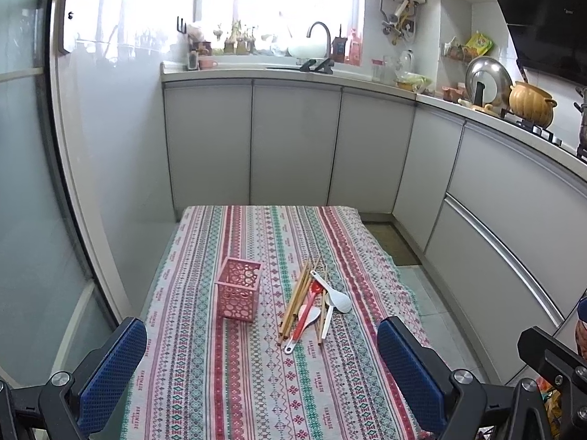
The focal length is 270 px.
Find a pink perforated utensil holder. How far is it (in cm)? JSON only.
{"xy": [239, 276], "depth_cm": 56.0}
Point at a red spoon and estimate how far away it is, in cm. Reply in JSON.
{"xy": [316, 288], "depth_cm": 62.1}
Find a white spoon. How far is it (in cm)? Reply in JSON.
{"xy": [340, 300], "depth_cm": 58.4}
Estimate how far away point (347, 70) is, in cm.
148.0
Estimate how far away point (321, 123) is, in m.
1.174
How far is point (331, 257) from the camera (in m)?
0.731
